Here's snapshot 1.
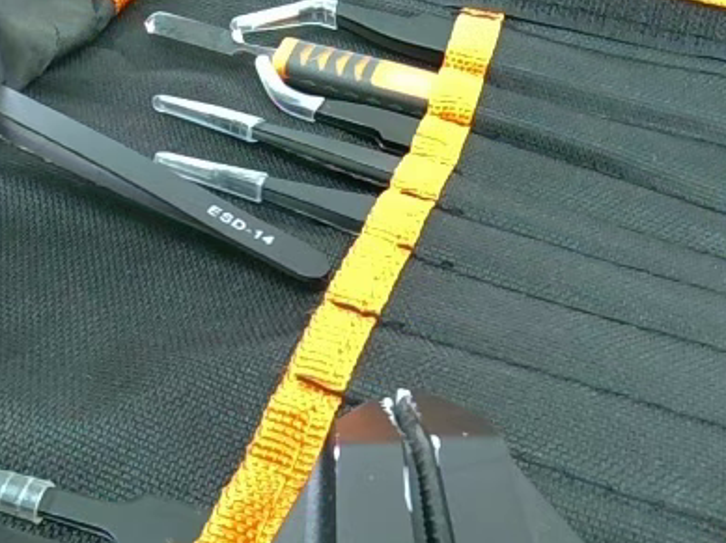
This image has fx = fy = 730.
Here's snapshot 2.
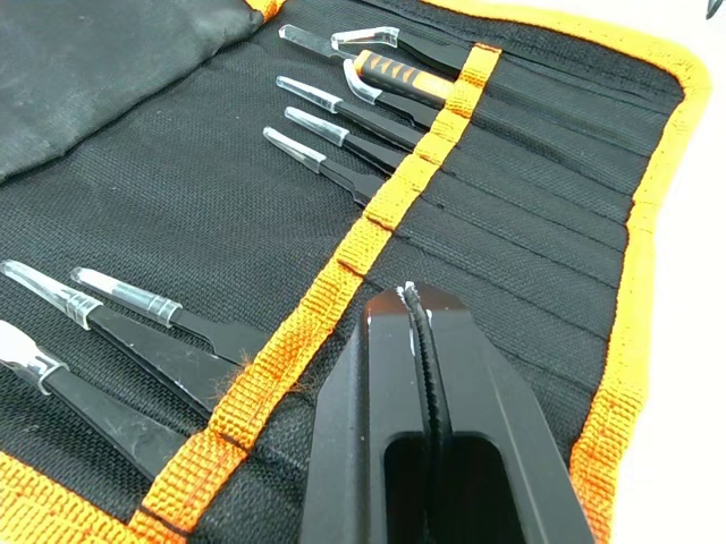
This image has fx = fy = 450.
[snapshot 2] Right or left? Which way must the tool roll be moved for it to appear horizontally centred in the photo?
Right
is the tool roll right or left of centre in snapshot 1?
Right
